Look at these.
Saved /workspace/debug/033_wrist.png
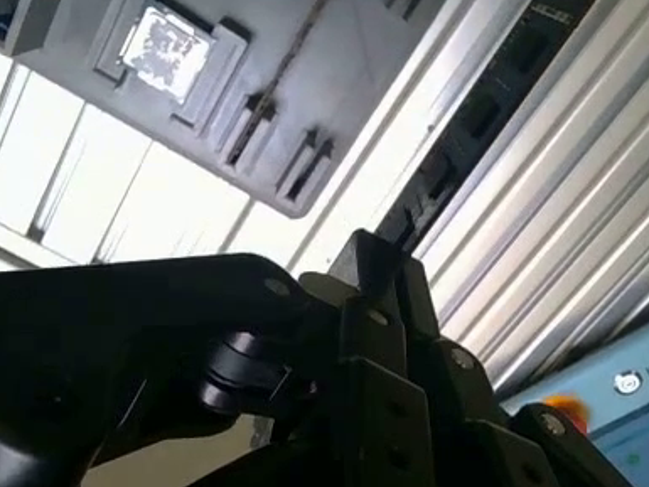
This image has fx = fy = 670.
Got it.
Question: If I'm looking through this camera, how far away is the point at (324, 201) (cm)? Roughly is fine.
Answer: 39 cm

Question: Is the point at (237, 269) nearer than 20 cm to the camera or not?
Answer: yes

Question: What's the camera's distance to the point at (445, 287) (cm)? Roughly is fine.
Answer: 41 cm

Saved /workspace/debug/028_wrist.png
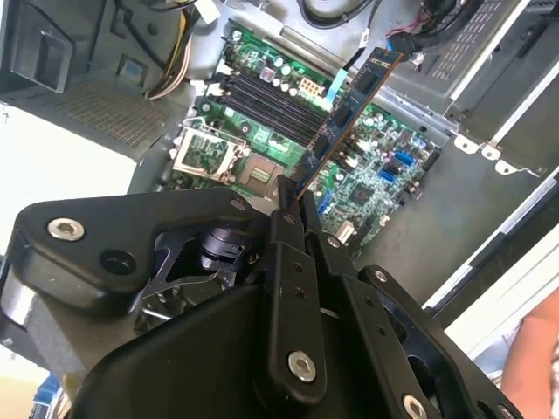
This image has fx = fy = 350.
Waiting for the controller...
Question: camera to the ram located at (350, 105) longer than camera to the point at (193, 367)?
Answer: yes

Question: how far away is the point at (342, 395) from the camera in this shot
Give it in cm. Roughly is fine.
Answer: 7 cm

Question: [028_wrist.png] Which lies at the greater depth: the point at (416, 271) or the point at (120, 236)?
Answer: the point at (416, 271)

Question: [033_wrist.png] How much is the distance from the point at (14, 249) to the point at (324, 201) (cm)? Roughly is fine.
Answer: 19 cm

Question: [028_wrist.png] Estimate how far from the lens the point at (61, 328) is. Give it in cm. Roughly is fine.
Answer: 6 cm

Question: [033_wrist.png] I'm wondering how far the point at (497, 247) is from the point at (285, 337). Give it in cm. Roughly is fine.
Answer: 31 cm

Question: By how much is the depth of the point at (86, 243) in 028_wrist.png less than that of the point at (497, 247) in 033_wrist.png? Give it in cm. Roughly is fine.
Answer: 33 cm

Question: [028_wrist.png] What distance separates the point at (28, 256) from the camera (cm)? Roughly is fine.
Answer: 6 cm

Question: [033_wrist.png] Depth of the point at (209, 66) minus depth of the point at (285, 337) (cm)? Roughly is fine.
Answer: 24 cm

